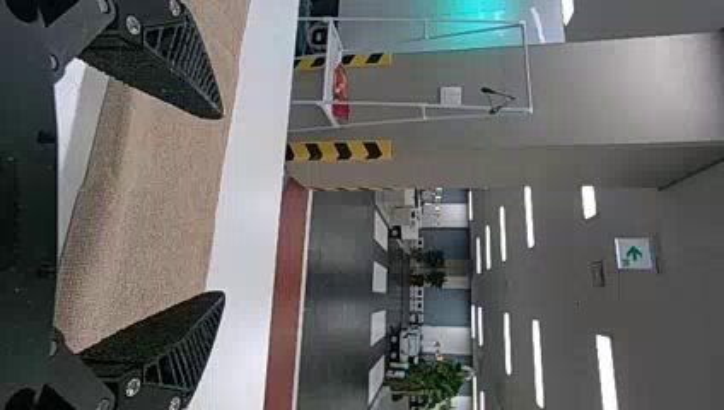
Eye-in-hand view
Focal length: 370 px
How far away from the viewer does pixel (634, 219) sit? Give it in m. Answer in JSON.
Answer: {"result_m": 2.978}
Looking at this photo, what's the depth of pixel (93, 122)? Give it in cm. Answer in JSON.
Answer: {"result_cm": 26.4}
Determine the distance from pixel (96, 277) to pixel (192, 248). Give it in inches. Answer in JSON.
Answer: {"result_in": 4.6}
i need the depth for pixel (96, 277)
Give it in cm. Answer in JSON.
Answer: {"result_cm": 24.9}
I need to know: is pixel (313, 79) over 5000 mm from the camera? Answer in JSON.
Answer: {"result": false}
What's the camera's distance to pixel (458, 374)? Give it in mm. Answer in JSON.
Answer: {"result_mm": 8597}
